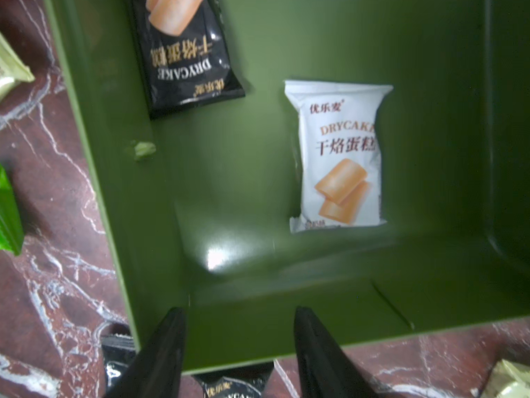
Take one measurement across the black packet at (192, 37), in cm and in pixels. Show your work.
Physical span ≈ 4.4 cm
Edge pixels: (138, 48), (222, 31)
Span in pixels = √((222 − 138)² + (48 − 31)²) = 86 px
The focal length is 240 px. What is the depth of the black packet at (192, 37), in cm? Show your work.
Distance = focal length × physical span ÷ span in pixels = 240 × 4.4 ÷ 86 = 12.3 cm
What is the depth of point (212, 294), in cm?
14.9
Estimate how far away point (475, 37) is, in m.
0.134
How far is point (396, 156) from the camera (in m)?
0.143
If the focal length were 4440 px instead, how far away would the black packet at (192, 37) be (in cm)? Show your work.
Distance = focal length × physical span ÷ span in pixels = 4440 × 4.4 ÷ 86 = 227.2 cm
